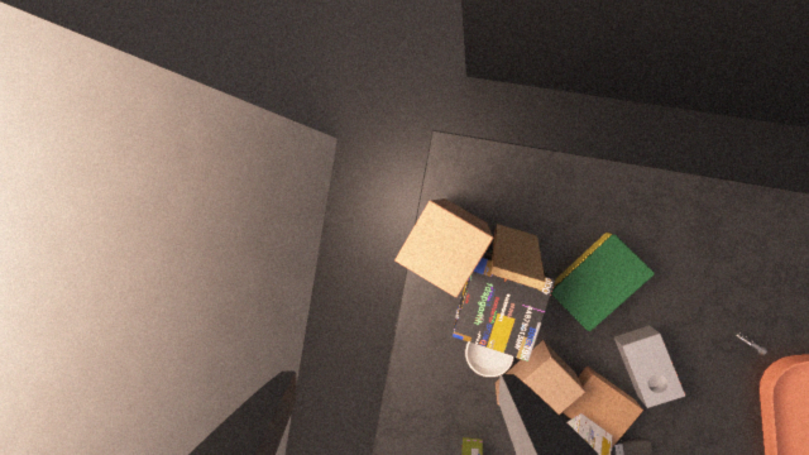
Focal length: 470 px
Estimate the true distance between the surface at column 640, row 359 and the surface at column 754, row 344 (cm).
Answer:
13.7 cm
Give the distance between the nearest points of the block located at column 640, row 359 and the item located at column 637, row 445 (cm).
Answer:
5.2 cm
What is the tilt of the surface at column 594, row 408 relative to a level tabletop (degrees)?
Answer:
0 degrees
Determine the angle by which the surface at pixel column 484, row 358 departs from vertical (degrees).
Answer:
89 degrees
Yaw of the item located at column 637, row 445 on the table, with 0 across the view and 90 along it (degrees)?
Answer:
10 degrees
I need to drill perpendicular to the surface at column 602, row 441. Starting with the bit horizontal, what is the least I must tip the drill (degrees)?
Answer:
31 degrees
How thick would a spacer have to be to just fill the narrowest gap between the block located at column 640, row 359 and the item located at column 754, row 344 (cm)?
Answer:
8.5 cm
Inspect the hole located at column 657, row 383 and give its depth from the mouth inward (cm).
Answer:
1.7 cm
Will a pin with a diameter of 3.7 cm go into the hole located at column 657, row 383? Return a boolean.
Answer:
false
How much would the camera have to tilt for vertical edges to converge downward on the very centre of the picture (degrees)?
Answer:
9 degrees
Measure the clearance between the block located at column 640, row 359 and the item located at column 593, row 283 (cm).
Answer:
3.5 cm
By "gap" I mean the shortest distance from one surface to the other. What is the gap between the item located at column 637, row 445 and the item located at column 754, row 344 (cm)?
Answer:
16.3 cm
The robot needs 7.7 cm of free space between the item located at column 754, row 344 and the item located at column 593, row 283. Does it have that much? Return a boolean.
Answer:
true
